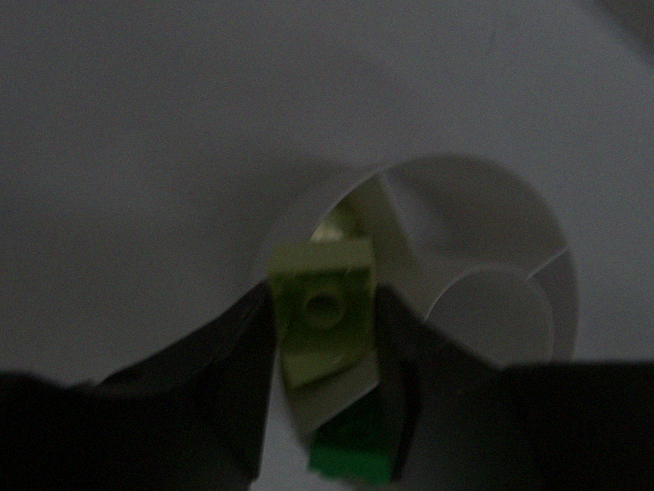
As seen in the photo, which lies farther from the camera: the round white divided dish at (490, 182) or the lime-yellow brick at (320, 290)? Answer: The round white divided dish
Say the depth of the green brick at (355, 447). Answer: 15.4 cm
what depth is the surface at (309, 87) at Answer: 24.9 cm
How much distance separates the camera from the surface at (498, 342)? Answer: 18.3 cm
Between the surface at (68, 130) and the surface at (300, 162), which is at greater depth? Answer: The surface at (300, 162)
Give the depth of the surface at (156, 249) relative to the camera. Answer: 22.8 cm
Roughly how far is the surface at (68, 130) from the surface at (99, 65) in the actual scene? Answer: 3.4 cm
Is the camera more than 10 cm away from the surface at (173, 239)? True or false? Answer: True
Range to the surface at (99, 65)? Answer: 21.4 cm
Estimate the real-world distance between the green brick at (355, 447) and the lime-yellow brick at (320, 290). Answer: 6.2 cm
